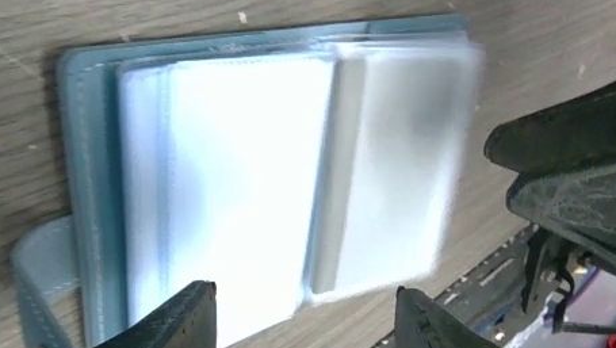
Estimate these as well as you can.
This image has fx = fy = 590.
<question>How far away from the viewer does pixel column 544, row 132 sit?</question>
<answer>It's about 21.5 cm away.</answer>
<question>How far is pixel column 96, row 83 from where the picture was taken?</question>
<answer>It's 13.4 cm away.</answer>
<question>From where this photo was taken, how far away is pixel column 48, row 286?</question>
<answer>It's 14.5 cm away.</answer>
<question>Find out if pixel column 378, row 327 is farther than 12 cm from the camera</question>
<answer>yes</answer>
